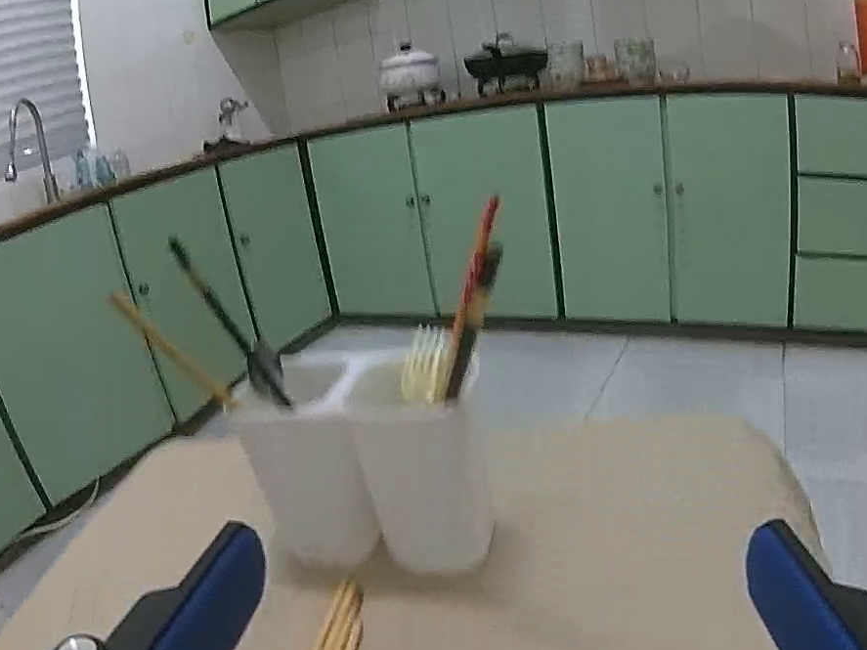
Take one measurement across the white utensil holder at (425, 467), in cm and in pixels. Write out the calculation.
Physical size ≈ 6.9 cm
Edges: (363, 468), (484, 455)
Apparent size = √((484 - 363)² + (468 - 455)²) = 122 px
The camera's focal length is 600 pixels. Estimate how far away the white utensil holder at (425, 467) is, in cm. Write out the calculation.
Depth = focal length · physical size / apparent size = 600 · 6.9 / 122 = 33.9 cm
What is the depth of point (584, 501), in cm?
40.6
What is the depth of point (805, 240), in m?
1.533
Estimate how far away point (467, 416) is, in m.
0.323
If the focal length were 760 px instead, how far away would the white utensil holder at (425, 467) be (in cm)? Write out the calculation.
Depth = focal length · physical size / apparent size = 760 · 6.9 / 122 = 43.0 cm
